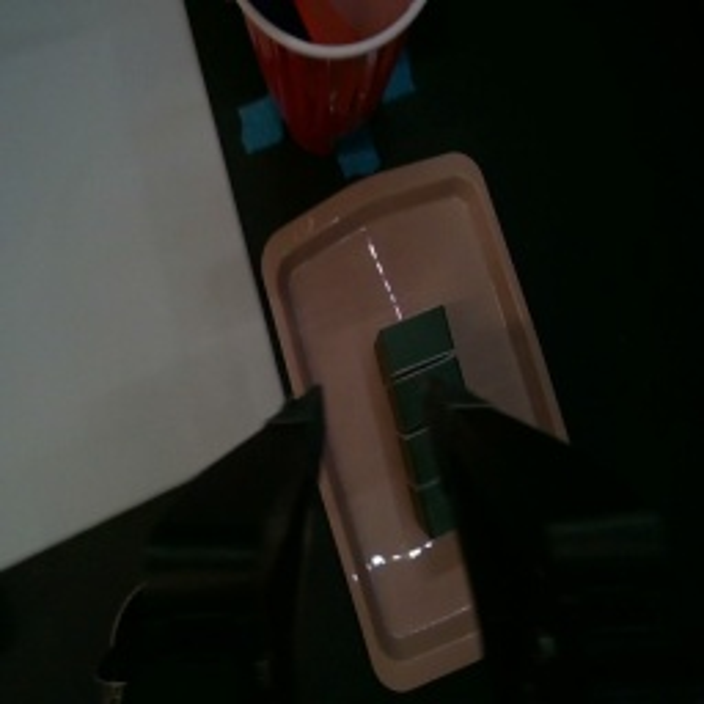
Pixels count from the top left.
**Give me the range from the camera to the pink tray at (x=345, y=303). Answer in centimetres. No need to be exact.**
28 cm

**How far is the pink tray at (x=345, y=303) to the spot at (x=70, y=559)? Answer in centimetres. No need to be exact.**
20 cm

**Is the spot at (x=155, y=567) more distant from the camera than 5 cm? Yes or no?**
Yes

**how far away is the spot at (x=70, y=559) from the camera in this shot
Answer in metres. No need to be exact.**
0.25 m

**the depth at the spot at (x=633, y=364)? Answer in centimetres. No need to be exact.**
29 cm

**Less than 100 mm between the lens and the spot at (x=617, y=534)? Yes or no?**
Yes

